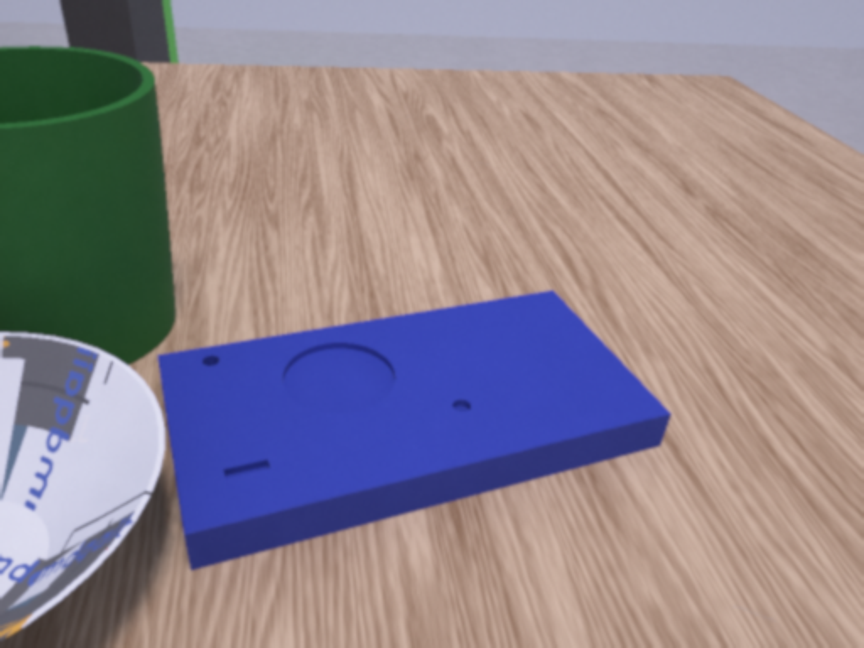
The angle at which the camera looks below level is 35°.
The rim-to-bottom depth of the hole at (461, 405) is 0.3 centimetres.
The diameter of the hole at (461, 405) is 0.7 centimetres.
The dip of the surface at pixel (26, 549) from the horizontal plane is 0°.
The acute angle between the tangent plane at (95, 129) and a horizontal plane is 88°.
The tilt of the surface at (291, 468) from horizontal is 0°.
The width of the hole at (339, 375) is 4.4 centimetres.
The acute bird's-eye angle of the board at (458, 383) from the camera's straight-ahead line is 65°.
